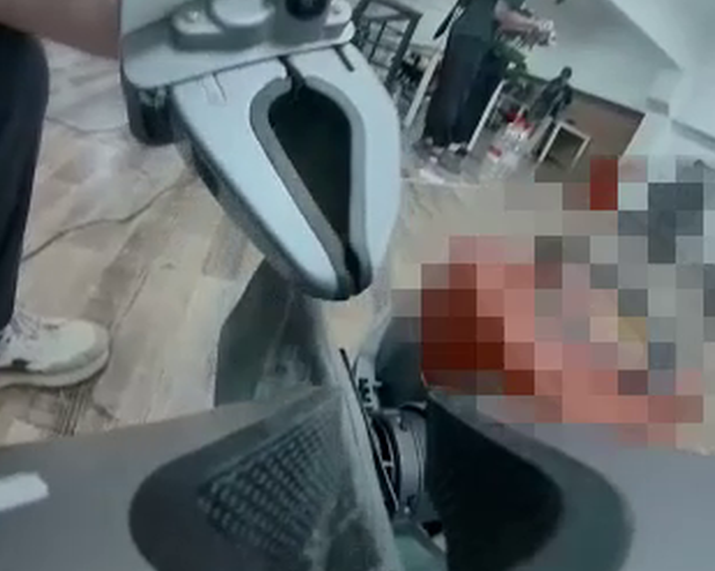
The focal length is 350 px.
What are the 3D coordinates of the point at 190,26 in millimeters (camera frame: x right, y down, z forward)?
(-70, -99, 109)

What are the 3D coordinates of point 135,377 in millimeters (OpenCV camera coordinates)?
(-364, 163, 538)

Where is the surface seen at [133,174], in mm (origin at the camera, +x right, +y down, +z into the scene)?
(-700, -313, 949)

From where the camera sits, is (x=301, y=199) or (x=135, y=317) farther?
(x=135, y=317)

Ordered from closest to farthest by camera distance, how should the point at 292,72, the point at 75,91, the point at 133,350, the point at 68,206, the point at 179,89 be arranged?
the point at 179,89
the point at 292,72
the point at 133,350
the point at 68,206
the point at 75,91

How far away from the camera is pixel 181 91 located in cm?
11.4

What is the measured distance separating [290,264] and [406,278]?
970mm

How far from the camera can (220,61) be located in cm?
11.9

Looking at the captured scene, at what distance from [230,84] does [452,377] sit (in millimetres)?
196

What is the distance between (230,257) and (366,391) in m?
0.695

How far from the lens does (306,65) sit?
13.9cm

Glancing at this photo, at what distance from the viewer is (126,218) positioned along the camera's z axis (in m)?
0.801

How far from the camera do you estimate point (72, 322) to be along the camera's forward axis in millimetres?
551

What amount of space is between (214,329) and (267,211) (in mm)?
621

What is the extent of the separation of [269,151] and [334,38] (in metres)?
0.072

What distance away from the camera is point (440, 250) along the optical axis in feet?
4.325

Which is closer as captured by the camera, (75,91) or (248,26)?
(248,26)

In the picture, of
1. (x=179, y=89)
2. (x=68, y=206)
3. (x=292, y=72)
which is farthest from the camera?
(x=68, y=206)

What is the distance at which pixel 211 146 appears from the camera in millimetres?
118

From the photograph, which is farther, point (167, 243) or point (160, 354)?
point (167, 243)

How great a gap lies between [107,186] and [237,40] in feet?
3.295

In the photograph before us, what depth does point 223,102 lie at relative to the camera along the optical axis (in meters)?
0.120

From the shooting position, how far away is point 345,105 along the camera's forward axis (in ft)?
0.476
